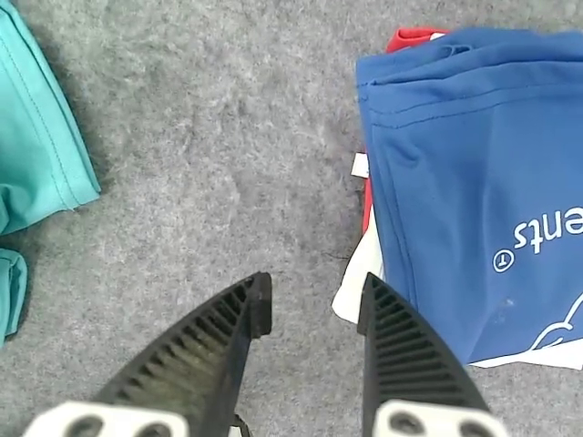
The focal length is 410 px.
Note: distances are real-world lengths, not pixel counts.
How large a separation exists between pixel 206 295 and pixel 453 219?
160 millimetres

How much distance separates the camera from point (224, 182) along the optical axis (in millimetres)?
258

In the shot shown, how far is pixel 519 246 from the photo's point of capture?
20.4 cm

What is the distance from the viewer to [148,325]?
10.40 inches

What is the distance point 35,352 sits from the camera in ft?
0.85

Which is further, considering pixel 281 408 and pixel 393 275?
pixel 281 408

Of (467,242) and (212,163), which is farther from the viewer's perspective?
(212,163)

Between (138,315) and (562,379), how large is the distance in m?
0.30

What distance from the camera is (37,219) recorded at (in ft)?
0.80

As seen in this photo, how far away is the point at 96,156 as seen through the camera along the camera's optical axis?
0.25 meters

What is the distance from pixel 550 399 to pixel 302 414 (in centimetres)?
18.5

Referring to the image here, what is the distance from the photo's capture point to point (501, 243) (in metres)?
0.20

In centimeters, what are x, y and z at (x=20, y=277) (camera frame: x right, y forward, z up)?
(-16.9, 24.9, -3.5)

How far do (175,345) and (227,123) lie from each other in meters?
0.18

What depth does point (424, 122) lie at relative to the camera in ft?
0.59

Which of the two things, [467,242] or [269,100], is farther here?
[269,100]

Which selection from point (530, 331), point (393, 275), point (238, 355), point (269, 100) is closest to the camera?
point (238, 355)

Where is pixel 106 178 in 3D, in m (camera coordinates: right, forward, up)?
(-0.118, 0.250, 0.024)

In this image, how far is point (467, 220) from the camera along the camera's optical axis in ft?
0.63

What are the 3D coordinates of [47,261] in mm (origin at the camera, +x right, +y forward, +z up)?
(-155, 253, -26)

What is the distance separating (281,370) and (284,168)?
0.14m

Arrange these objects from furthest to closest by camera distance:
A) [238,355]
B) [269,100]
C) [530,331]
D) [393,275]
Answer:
[269,100], [530,331], [393,275], [238,355]

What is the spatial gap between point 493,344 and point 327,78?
0.592 feet
